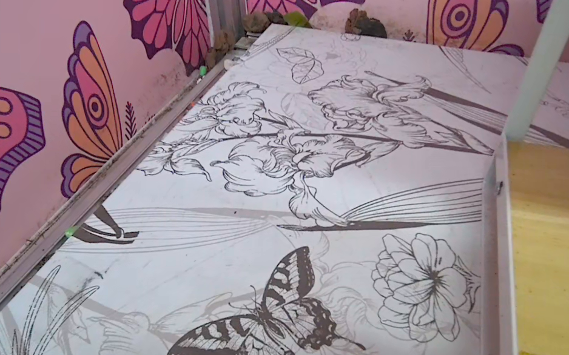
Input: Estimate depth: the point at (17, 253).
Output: 11.8 inches
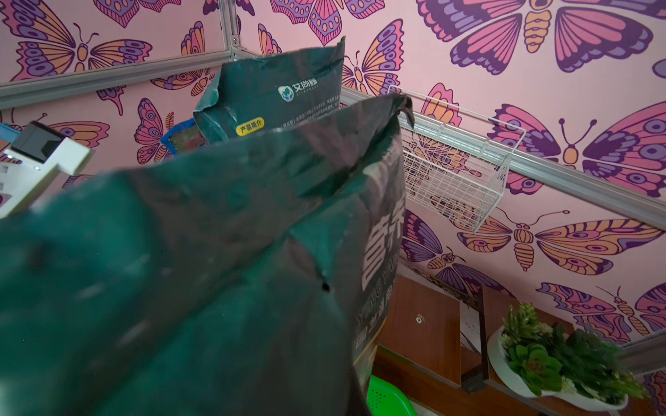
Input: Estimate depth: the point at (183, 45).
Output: 24.3 inches
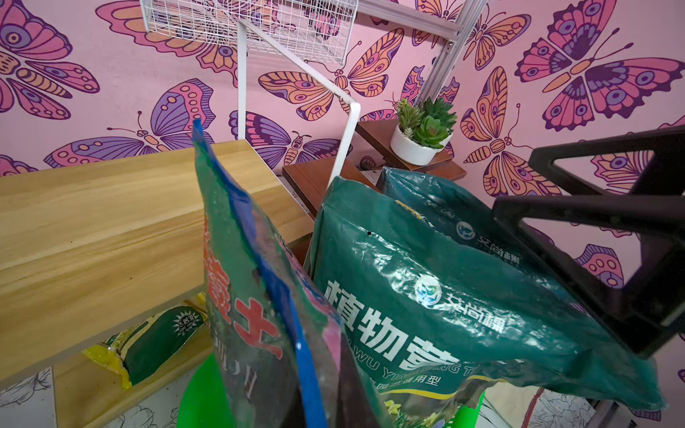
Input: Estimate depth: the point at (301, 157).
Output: 27.1 inches
